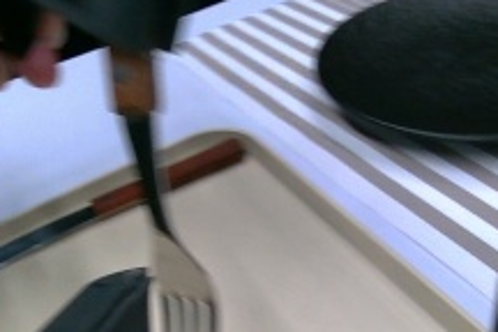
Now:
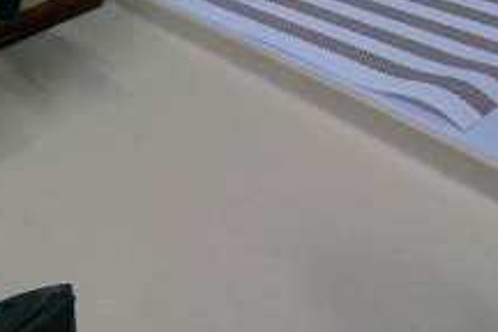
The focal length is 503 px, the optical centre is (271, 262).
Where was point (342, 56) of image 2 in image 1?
out of view
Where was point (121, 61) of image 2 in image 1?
[266, 250]
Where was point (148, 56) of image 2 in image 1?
[296, 249]
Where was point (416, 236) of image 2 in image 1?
out of view
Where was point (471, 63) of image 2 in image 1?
out of view
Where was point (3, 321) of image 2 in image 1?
on the gripper
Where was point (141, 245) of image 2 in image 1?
out of view
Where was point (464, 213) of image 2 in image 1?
out of view
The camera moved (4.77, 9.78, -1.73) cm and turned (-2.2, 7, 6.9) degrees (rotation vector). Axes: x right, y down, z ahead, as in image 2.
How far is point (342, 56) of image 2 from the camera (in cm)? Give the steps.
Same point in image 1: out of view, so can't triangulate
Depth by eye ≈ 25.7 cm
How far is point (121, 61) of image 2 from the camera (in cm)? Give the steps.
Same point in image 1: (266, 250)
Lens distortion: small
Without the rotation = (266, 250) rotated by (2.2, -7, -6.9) degrees = (202, 235)
Shift in y = 235 − 61 = 174 px
Pixels from centre = 235 − 262 = -27 px
Depth = (focal length × move down − pixels from centre × move ahead) ÷ shift = (503 × 9.78 − (-27) × (-1.73)) ÷ 174 = (4919.34 − 46.71) ÷ 174 = 4872.63 ÷ 174 = 28.0 cm
